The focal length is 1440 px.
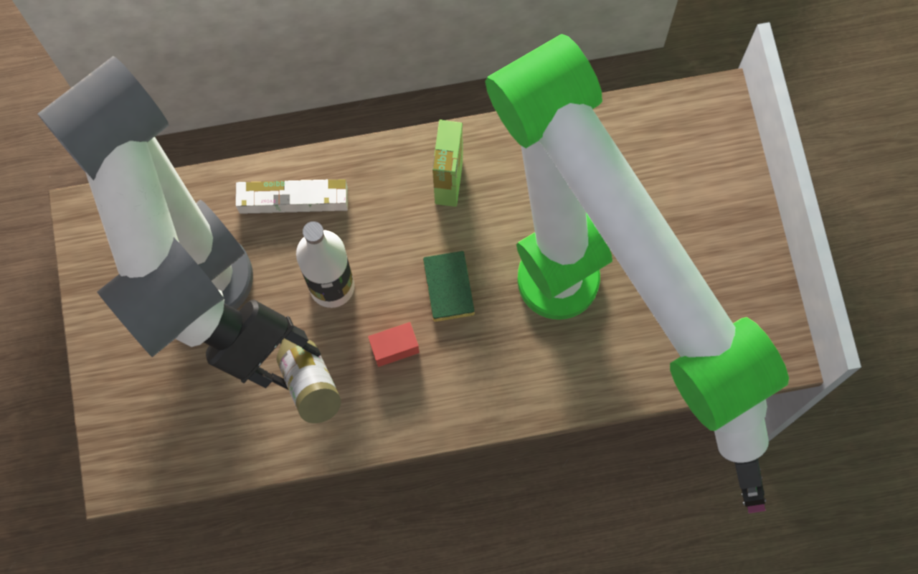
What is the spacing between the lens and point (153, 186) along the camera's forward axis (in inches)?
71.70

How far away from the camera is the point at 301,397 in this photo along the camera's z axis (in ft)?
6.370

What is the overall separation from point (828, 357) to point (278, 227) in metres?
0.931

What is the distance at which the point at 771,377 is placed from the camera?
1817 millimetres

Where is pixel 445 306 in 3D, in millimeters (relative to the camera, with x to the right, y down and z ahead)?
(-22, 32, 2374)

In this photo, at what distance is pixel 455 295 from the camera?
2379 mm

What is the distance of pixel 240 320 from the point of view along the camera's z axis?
6.286 ft

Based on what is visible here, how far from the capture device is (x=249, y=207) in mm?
2417

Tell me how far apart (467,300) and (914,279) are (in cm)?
118.1

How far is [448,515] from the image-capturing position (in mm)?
2944

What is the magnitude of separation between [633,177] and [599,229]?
79 mm

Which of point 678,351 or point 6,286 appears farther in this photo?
point 6,286

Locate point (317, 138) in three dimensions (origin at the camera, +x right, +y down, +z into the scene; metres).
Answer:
(-0.311, -0.325, 3.163)

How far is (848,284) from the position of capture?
3.067m

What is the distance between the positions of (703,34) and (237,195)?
1291mm

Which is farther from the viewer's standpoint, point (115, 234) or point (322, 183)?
point (322, 183)

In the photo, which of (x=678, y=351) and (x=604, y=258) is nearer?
(x=678, y=351)
